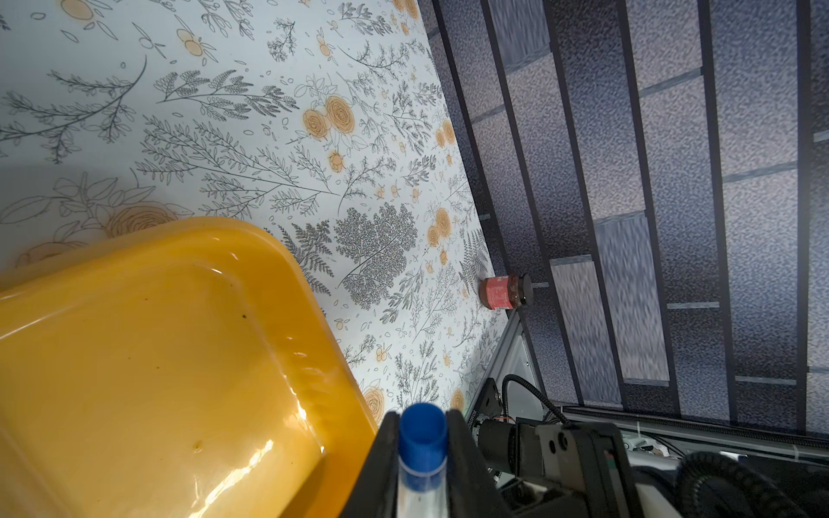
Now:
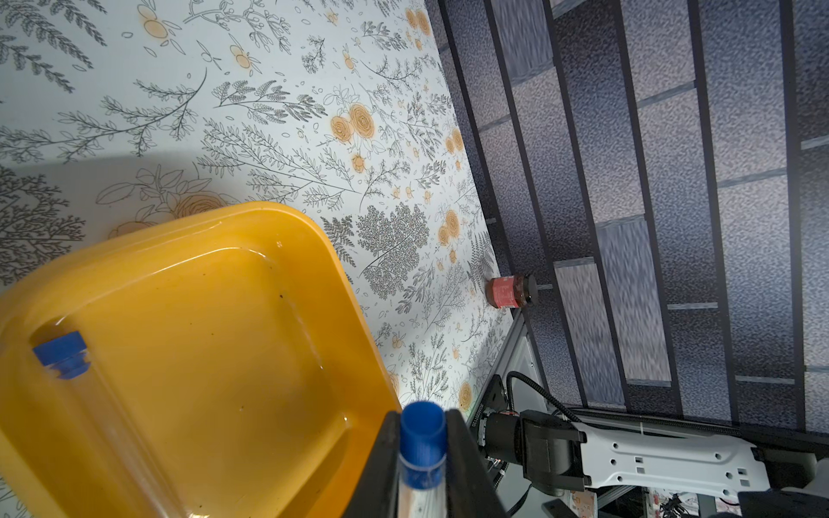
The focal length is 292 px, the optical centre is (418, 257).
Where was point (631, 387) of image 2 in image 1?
[628, 386]
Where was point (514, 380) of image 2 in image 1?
[510, 383]
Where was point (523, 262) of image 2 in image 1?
[518, 259]
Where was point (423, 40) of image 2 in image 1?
[410, 24]
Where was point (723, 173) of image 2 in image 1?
[729, 167]
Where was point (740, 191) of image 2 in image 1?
[747, 187]
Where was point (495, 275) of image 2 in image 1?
[489, 274]
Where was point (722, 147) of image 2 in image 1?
[728, 139]
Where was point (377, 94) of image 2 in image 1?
[358, 84]
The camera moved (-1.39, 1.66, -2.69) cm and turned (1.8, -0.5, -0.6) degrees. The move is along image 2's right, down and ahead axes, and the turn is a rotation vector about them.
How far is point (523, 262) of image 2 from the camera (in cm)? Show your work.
Same point in image 1: (518, 259)
Lens distortion: small
Corrected for the turn = (518, 259) rotated by (-1.8, 0.5, 0.6) degrees = (521, 269)
Shift in y = 269 - 262 = 7 px, too small to triangulate
Depth ≈ 67.3 cm
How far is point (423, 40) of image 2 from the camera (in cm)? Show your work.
Same point in image 1: (410, 24)
Lens distortion: small, but non-square pixels can throw off triangulation
Depth ≈ 51.1 cm
